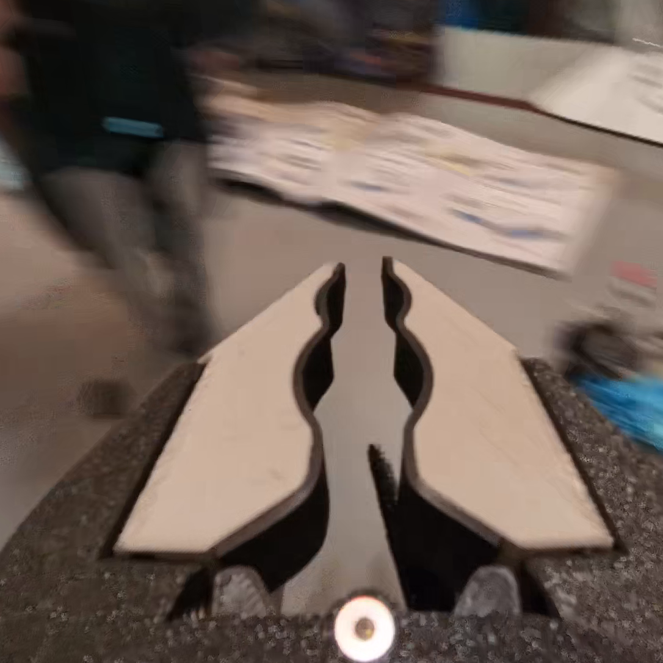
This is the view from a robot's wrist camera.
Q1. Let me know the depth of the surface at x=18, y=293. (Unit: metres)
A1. About 0.326 m.

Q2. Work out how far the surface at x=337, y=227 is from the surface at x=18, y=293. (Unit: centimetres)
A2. About 20.5 cm.

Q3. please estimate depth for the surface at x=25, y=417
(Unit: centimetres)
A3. About 25.5 cm.

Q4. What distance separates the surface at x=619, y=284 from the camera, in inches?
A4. About 10.2 in.

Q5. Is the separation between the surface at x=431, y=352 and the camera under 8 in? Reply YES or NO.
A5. YES.

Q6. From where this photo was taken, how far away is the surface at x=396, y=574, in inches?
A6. About 7.1 in.

